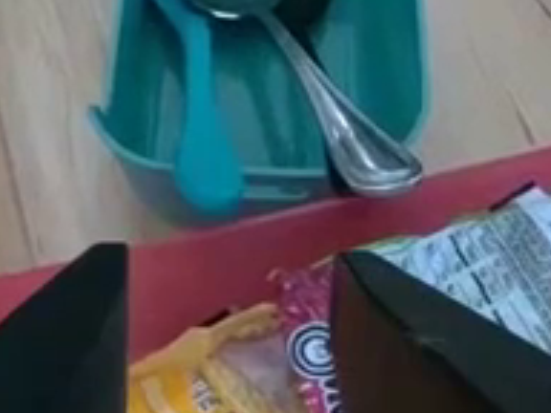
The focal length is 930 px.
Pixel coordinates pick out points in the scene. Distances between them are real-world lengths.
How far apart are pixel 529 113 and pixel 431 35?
4.8 centimetres

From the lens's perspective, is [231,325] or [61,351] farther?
[231,325]

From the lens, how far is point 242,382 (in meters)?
0.267

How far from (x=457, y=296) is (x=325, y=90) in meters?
0.080

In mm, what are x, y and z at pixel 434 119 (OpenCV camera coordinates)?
(58, -33, 357)

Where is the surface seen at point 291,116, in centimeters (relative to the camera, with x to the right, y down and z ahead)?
(0.5, -3.4, 35.0)

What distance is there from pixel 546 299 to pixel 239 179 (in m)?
0.083

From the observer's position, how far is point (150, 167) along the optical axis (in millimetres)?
273

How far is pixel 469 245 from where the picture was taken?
25.4 centimetres

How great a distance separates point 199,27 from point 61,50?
2.75 inches

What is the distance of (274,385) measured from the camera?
26.6cm

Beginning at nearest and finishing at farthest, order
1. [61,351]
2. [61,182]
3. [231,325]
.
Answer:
[61,351] → [231,325] → [61,182]

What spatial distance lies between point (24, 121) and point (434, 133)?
0.507ft

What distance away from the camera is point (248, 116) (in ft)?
1.147

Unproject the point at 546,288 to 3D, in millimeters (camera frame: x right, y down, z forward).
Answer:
(63, 19, 235)

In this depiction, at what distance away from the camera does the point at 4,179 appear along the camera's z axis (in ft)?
1.110

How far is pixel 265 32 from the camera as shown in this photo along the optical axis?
0.363m

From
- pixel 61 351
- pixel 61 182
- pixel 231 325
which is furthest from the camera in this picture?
pixel 61 182

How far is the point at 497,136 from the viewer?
1.161 ft

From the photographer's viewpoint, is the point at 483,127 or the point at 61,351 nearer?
the point at 61,351

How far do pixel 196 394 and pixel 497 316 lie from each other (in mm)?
86

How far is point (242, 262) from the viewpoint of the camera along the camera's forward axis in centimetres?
26.6
